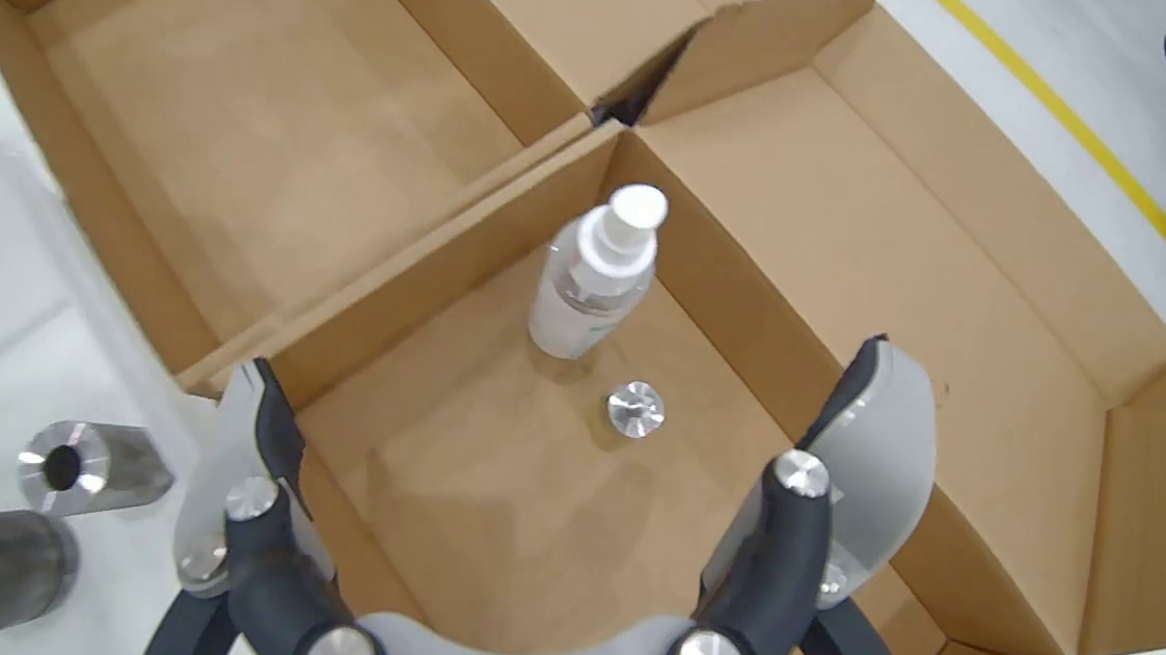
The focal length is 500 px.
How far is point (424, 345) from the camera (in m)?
0.264
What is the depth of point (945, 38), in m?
1.226
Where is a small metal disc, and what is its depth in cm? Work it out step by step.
Pixel: (633, 406)
Edge pixels: (610, 423), (660, 396)
Span in pixels = sqrt((660 - 610)^2 + (423 - 396)^2) = 57 px
True span: about 3.0 cm
Distance = focal length * true span / span in pixels = 500 * 3.0 / 57 = 26.3 cm
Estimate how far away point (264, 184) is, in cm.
27.7
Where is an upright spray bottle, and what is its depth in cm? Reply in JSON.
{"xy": [594, 288], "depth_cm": 16.8}
